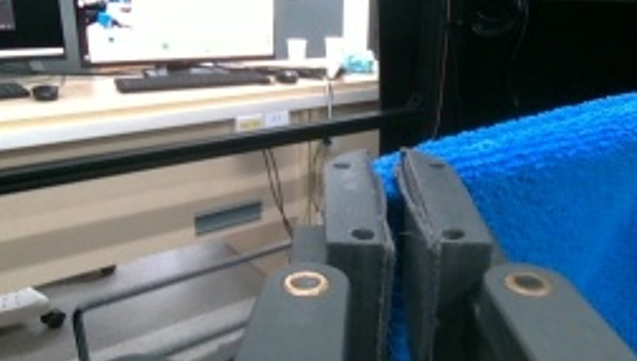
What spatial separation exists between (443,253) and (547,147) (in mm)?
73

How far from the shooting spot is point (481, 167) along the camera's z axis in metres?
0.12

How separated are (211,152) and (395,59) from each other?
22.43 inches

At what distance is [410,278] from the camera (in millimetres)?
87

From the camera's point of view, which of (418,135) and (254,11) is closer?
(418,135)

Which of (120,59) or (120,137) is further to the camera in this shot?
(120,59)

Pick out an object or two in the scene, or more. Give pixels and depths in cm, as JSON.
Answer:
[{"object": "blue cloth", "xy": [580, 205], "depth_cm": 15.4}]

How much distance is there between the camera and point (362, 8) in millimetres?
5021

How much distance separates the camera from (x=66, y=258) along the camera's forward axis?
136.7 cm

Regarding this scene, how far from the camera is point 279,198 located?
65.87 inches

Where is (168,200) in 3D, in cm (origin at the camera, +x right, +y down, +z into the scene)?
(-40.2, 5.3, 147.9)

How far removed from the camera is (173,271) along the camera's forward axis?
2027 millimetres

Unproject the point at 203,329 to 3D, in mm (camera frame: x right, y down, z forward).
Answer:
(-354, 460, 1712)

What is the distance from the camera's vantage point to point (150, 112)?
1350mm

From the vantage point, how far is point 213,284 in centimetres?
197.7

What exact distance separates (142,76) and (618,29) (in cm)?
125.3

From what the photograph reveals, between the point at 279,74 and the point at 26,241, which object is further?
the point at 279,74

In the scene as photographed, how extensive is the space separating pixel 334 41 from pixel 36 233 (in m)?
1.32
